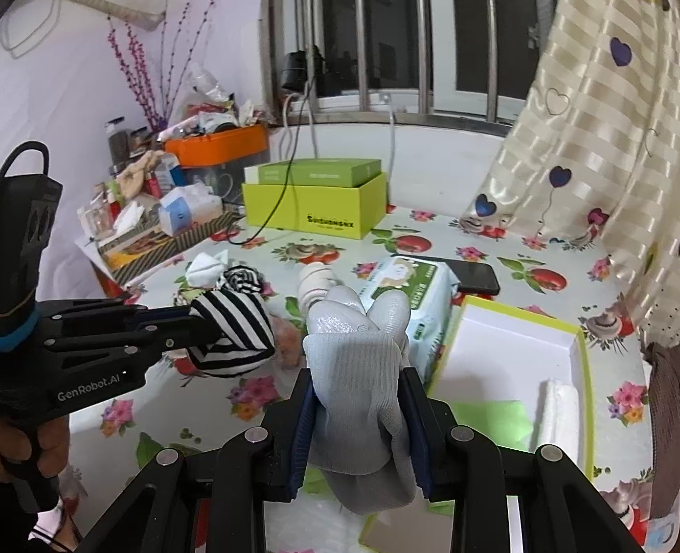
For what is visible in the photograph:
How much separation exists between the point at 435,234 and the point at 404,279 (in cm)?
28.8

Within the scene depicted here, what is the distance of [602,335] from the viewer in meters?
0.273

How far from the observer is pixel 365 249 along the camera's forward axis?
50.5 centimetres

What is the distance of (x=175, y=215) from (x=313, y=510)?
62.5cm

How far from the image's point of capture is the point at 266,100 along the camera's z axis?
0.706 metres

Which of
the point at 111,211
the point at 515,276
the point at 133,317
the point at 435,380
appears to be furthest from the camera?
the point at 111,211

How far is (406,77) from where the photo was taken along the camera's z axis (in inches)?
24.17

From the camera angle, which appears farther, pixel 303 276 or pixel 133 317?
pixel 303 276

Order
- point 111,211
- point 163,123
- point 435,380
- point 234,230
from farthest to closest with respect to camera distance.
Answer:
point 163,123
point 111,211
point 234,230
point 435,380

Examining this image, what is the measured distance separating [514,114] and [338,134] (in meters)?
0.398

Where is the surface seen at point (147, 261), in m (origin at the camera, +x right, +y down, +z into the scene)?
(-0.382, -0.036, 0.508)

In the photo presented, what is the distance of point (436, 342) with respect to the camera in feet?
0.861

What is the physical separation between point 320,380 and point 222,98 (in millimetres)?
835

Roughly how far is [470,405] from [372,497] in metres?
0.174

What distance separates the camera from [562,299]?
0.359 meters

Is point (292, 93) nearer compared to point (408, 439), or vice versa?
point (408, 439)

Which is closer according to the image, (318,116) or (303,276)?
(303,276)

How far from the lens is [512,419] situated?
0.673ft

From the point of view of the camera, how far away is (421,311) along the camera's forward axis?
0.860ft

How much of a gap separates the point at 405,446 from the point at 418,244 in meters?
0.457

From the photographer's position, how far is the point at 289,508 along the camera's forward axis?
0.570ft

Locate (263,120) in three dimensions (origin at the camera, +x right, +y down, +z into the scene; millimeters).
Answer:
(-202, -410, 696)

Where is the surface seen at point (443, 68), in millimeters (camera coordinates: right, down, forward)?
(218, -465, 520)
